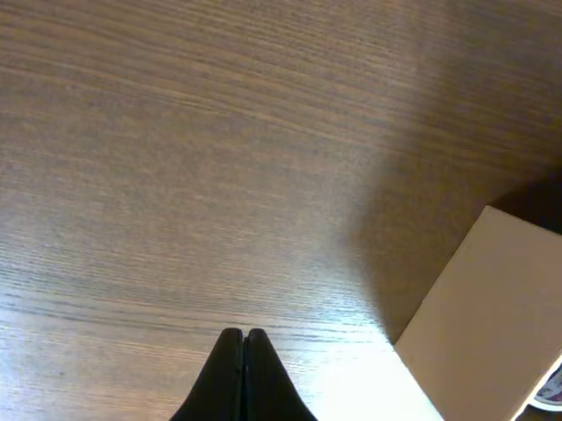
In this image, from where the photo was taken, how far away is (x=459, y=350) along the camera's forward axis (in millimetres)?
264

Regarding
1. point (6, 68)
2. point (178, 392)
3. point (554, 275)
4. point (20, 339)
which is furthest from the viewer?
point (178, 392)

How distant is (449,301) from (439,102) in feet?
0.463

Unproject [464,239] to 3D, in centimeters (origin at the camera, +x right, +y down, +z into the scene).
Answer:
(13.6, 2.2, 29.5)

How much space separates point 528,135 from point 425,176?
0.077 meters

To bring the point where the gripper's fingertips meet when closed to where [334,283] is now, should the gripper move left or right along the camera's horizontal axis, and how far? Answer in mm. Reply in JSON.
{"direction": "right", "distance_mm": 48}

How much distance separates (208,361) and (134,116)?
0.638 feet

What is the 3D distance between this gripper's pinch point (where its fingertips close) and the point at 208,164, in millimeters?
168

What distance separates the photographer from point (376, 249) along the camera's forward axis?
28.6 centimetres

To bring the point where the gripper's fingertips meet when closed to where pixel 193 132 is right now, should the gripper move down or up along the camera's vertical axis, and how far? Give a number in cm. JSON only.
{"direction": "up", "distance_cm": 8.3}

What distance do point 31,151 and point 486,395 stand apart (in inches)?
12.49

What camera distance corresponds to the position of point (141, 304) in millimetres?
267

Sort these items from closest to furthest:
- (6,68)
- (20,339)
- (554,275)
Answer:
(6,68)
(554,275)
(20,339)

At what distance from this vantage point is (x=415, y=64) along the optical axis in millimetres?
250

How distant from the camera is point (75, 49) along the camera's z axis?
0.212 metres

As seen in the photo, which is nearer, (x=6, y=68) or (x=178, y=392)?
(x=6, y=68)

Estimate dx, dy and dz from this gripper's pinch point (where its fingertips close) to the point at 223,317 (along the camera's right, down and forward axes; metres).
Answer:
(-0.035, 0.046, 0.187)

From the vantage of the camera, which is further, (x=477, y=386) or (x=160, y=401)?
(x=160, y=401)

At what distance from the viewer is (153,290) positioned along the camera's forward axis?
26.6 cm

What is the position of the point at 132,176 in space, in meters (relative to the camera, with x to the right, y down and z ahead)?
(-0.096, -0.022, 0.239)

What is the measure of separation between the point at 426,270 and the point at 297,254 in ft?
0.335

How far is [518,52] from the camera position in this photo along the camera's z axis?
259mm

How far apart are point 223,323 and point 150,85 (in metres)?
0.175

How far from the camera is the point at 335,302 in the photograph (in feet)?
0.965

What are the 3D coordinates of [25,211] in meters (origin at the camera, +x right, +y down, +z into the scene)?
(-0.167, 0.000, 0.234)

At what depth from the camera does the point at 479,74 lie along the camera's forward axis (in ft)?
0.850

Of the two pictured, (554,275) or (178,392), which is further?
(178,392)
